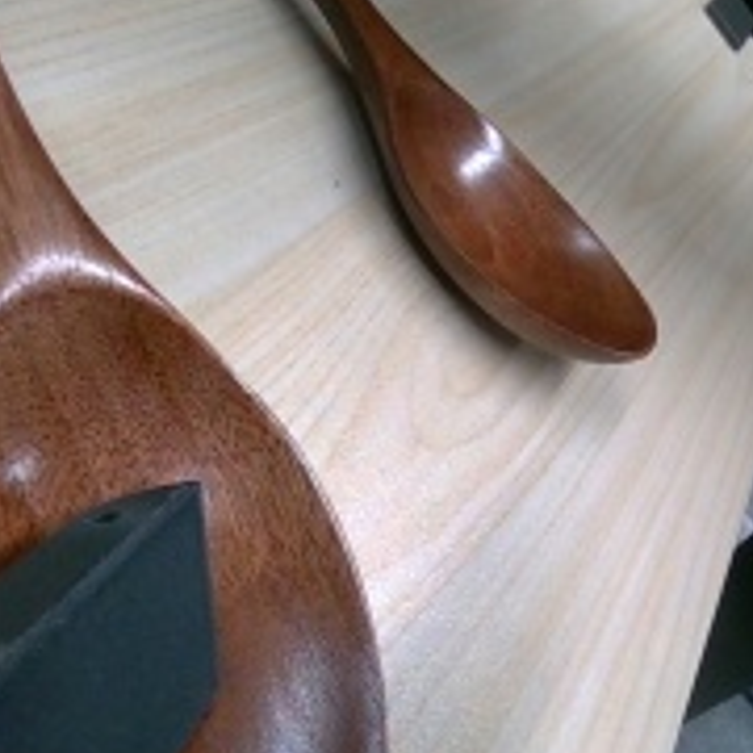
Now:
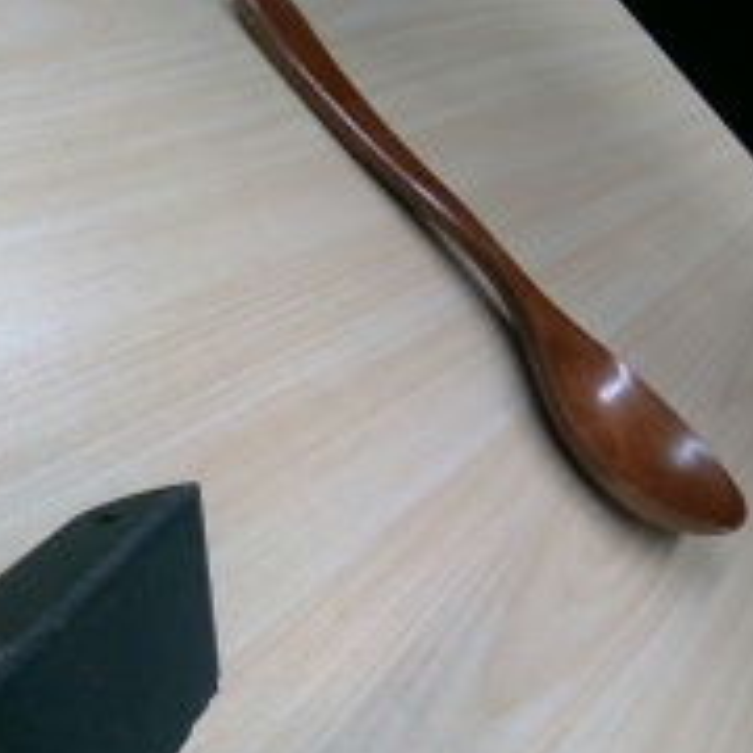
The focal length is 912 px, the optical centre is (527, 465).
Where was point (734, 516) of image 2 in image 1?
[639, 340]
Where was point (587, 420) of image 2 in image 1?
[451, 208]
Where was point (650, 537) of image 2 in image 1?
[532, 362]
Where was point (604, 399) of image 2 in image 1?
[475, 184]
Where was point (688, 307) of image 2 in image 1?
[590, 84]
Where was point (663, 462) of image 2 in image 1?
[552, 269]
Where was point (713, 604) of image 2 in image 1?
[610, 450]
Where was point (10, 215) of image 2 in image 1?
out of view
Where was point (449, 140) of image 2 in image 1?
out of view
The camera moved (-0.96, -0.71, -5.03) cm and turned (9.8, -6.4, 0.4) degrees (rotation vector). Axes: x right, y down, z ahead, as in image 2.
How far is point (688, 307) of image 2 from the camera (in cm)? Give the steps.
Match in image 1: (590, 84)
Lens distortion: small
With the camera's turn undone = (590, 84) rotated by (-9.8, 6.4, -0.4) degrees = (686, 252)
Shift in y = 252 - 307 = -55 px
Pixels from centre = 252 - 465 = -213 px
Depth = (focal length · move down - pixels from centre · move ahead) / shift = (912 · (-0.71) - (-213) · (-5.03)) / (-55) = (-647.52 - 1071.39) / (-55) = -1718.91 / (-55) = 31.3 cm
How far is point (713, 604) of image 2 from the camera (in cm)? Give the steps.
Match in image 1: (610, 450)
Lens distortion: small
With the camera's turn undone = (610, 450) rotated by (-9.8, 6.4, -0.4) degrees = (717, 607)
Shift in x = 717 - 713 = 4 px, too small to triangulate
Estimated depth ≈ 22.6 cm
